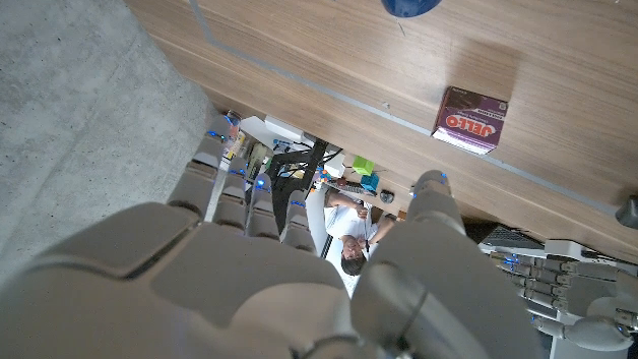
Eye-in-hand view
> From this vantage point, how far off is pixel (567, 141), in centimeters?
37.5 centimeters.
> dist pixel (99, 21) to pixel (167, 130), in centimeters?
36.8 centimeters.
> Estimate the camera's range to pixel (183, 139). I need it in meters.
0.925 meters.
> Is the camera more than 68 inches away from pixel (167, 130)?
No.
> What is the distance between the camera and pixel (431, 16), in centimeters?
29.1 centimeters.
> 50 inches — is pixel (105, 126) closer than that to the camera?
Yes.
